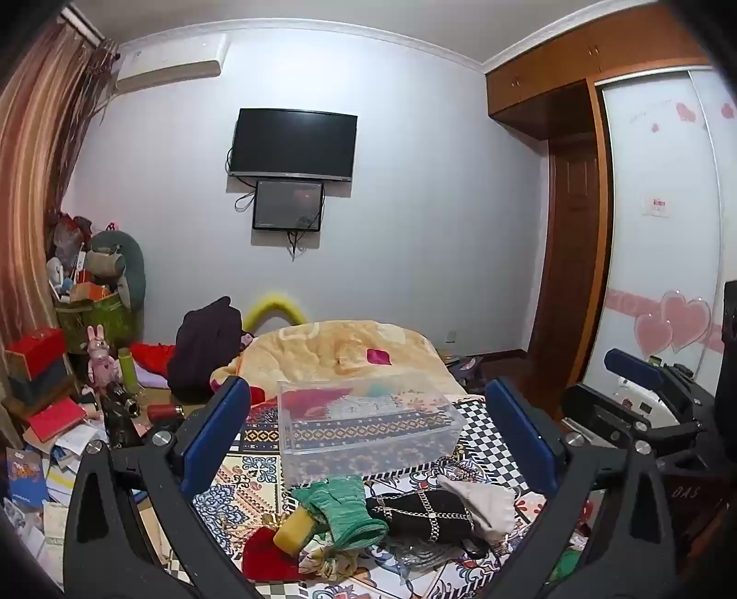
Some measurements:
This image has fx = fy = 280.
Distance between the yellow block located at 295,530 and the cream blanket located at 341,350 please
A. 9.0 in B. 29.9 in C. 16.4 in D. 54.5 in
B.
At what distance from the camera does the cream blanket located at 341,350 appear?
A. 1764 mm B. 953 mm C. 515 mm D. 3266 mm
B.
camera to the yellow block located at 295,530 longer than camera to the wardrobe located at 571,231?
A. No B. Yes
A.
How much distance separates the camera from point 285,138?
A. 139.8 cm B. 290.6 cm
A.
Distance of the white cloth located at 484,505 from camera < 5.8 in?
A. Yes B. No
B.
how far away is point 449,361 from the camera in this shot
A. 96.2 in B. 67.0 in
B.
